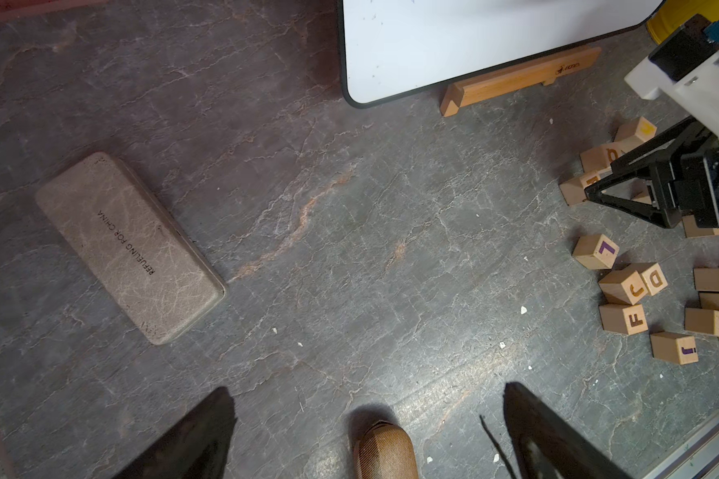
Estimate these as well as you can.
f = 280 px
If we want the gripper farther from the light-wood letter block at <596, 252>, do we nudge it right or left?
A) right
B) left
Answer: B)
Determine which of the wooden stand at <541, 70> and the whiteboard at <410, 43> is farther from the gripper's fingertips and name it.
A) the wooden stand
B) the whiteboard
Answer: A)
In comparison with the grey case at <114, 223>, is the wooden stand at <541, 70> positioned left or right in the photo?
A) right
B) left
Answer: A)
